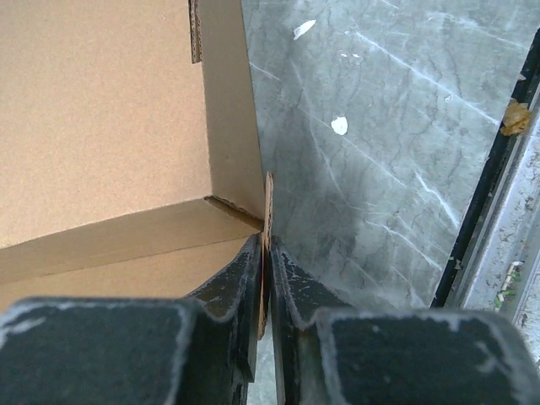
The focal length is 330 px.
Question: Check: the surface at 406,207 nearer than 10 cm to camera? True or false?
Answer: False.

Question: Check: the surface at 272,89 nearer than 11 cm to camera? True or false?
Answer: False.

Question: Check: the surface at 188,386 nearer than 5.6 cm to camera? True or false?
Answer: True.

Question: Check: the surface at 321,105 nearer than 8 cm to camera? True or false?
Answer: False.

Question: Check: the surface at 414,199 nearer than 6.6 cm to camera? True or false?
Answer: False.

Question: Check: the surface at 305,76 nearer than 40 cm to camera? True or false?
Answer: True.

